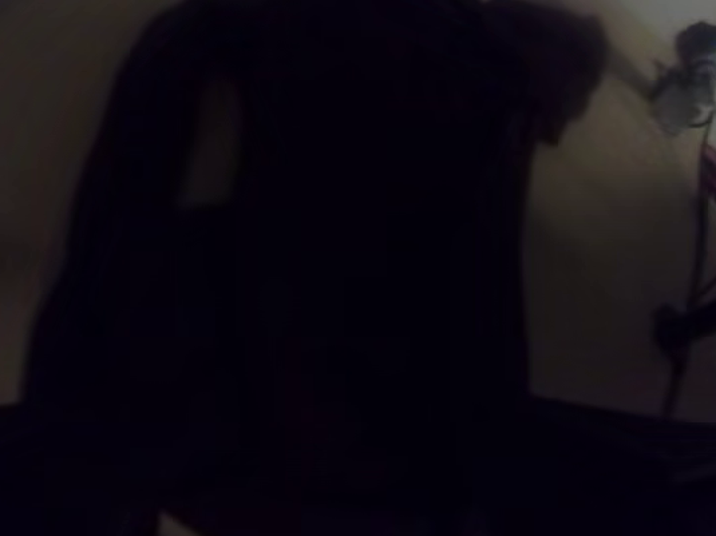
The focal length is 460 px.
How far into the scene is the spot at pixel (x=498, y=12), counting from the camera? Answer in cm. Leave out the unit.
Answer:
42
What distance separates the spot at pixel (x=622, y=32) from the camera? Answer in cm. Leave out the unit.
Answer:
59
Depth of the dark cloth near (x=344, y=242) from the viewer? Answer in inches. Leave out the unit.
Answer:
12
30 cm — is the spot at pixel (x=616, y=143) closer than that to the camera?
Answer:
no
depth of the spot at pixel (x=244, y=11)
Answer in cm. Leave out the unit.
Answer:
35
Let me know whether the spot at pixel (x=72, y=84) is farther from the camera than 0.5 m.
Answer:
no
